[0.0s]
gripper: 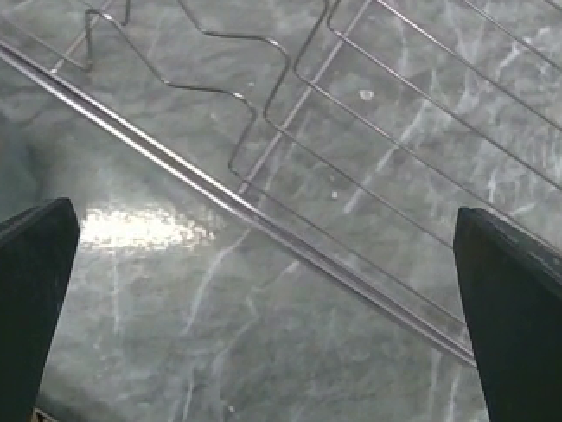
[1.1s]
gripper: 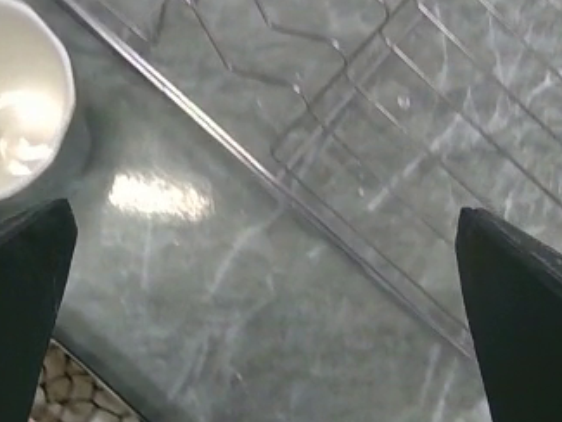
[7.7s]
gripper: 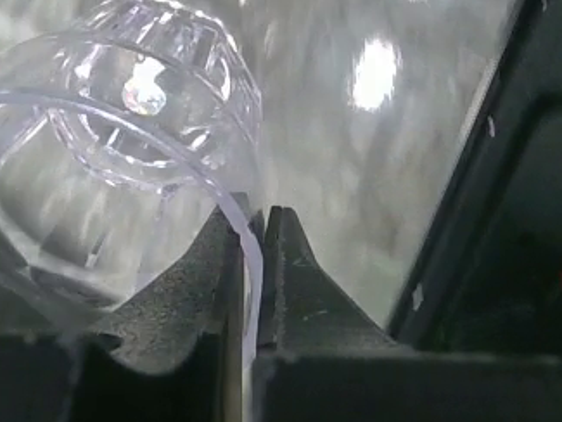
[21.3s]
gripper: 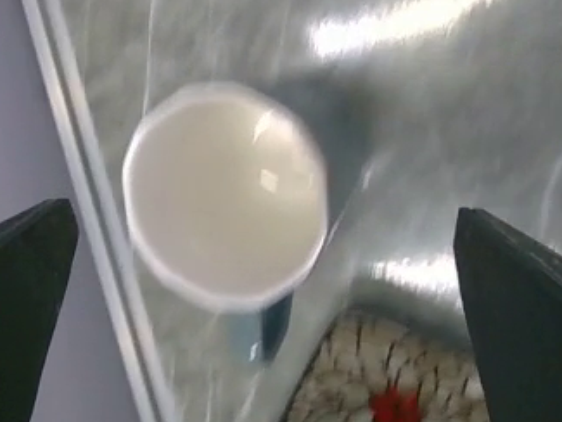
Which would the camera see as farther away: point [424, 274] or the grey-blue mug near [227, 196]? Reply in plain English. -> Point [424, 274] is further away.
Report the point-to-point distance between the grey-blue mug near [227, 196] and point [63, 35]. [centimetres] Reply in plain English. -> About 16.5 centimetres, straight-line.
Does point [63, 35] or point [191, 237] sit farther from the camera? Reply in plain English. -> Point [63, 35] lies farther out.
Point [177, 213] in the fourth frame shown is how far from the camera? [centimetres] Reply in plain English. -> Depth: 28.1 centimetres.
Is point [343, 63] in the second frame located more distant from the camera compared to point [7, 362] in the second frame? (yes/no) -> yes
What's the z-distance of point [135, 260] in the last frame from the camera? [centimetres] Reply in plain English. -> Roughly 40.5 centimetres from the viewpoint.
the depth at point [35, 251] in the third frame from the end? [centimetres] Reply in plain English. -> Point [35, 251] in the third frame from the end sits about 13.0 centimetres away.
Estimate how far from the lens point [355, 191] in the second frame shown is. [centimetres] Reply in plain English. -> Close to 38.9 centimetres.
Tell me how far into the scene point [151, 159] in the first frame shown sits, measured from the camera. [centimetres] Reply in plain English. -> 35.6 centimetres from the camera.
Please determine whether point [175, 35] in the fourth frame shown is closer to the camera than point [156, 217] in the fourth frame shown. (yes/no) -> no
